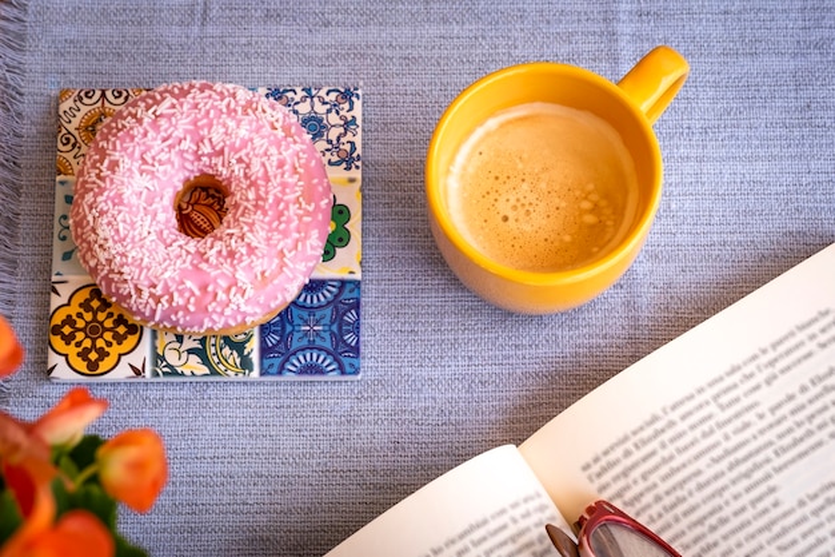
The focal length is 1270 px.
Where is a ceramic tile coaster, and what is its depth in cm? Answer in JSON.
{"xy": [216, 357], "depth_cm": 47.5}
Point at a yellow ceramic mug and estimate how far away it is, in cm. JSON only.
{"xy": [570, 92], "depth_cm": 45.8}
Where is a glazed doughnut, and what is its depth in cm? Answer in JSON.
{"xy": [168, 172], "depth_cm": 45.6}
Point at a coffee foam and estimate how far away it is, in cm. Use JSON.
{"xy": [543, 187], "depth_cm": 46.7}
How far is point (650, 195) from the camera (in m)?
0.435
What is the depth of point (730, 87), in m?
0.503
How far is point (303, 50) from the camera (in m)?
0.505
